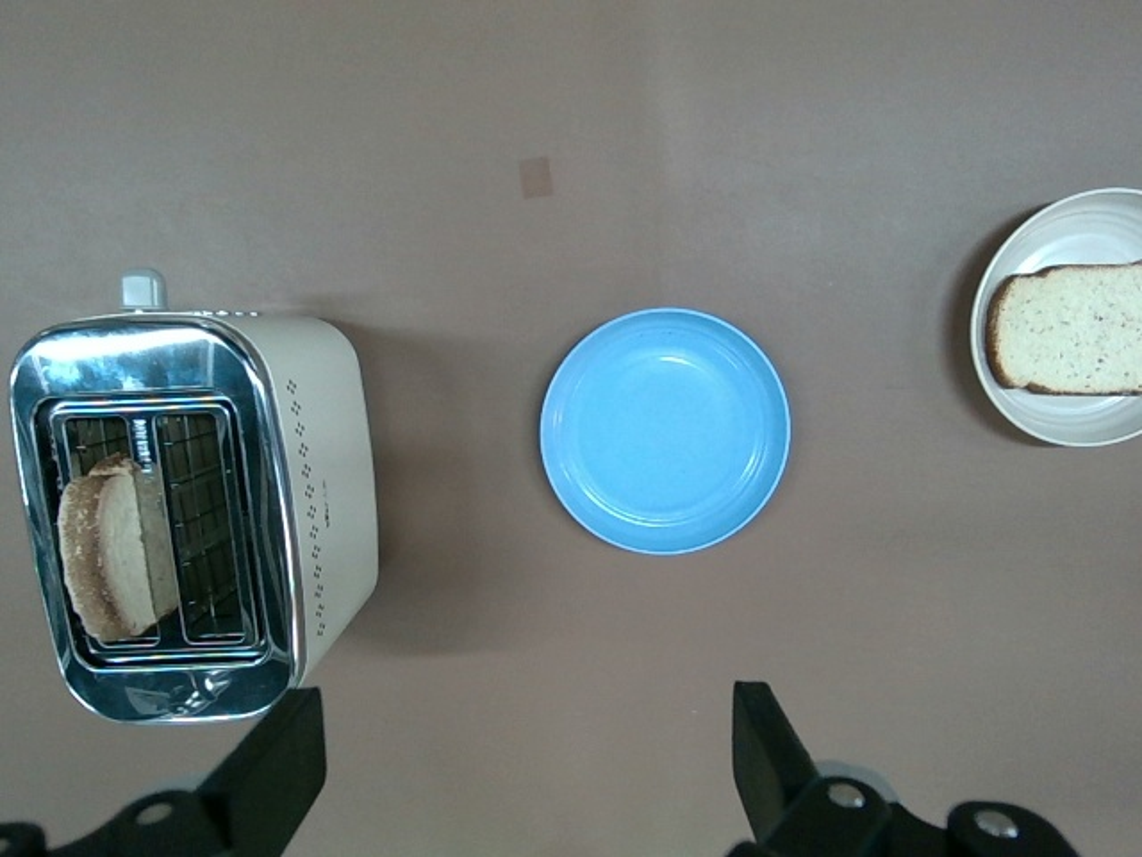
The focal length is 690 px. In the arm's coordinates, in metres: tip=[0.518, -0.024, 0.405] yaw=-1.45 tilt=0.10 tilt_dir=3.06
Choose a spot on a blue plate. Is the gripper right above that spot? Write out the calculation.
Blue plate: pixel (664, 424)
Where the gripper would land: (573, 422)
Gap right in the picture ≈ 0.074 m
Gap up in the picture ≈ -0.004 m
Picture right, in the arm's axes = (cos(yaw), sin(yaw)) = (cos(-1.45), sin(-1.45)) = (0.121, -0.993)
Picture up, in the arm's axes = (-sin(yaw), cos(yaw)) = (0.993, 0.121)
Move = gap right × picture right + gap up × picture up = 0.074 × (0.121, -0.993) + (-0.004) × (0.993, 0.121) = (0.005, -0.074) m
Goal = tip + move = (0.518, -0.024) + (0.005, -0.074) = (0.523, -0.098) m
Length of the move = √(0.005² + (-0.074)²) = 0.074 m
Lined up (within 0.02 m)? 0.074 ≥ 0.02, so no
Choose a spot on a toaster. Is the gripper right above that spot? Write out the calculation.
Toaster: pixel (236, 409)
Where the gripper would land: (573, 422)
Gap right in the picture ≈ -0.186 m
Gap up in the picture ≈ 0.039 m
Picture right, in the arm's axes = (cos(yaw), sin(yaw)) = (cos(-1.45), sin(-1.45)) = (0.121, -0.993)
Picture up, in the arm's axes = (-sin(yaw), cos(yaw)) = (0.993, 0.121)
Move = gap right × picture right + gap up × picture up = -0.186 × (0.121, -0.993) + 0.039 × (0.993, 0.121) = (0.016, 0.189) m
Goal = tip + move = (0.518, -0.024) + (0.016, 0.189) = (0.534, 0.165) m
Length of the move = √(0.016² + 0.189²) = 0.190 m
Lined up (within 0.02 m)? 0.190 ≥ 0.02, so no
